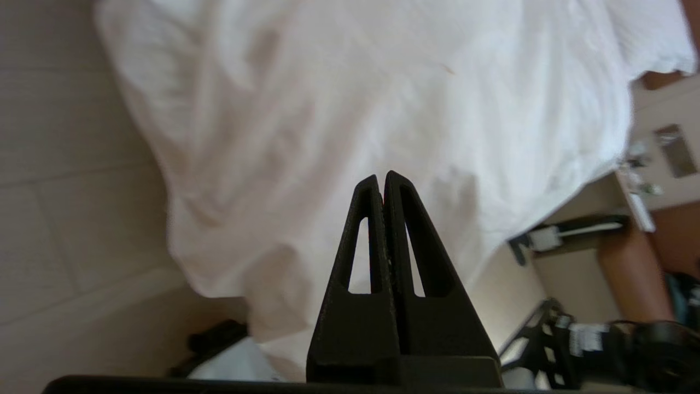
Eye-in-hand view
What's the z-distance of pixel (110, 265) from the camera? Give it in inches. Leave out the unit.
24.8
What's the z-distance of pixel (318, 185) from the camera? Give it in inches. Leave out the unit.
8.4
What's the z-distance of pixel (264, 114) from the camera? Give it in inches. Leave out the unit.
8.5
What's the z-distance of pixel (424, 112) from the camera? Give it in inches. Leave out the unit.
8.7
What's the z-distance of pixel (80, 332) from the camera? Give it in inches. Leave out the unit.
22.9
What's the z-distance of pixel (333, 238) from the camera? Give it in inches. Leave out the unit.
8.8
